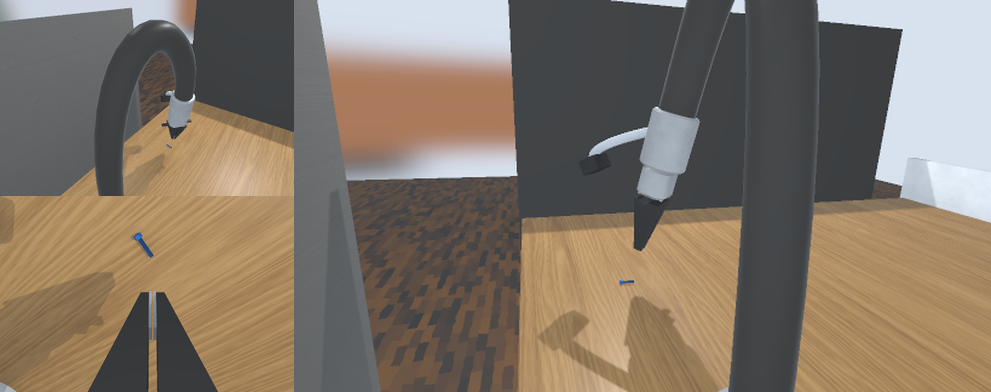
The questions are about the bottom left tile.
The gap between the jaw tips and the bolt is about 58 mm.
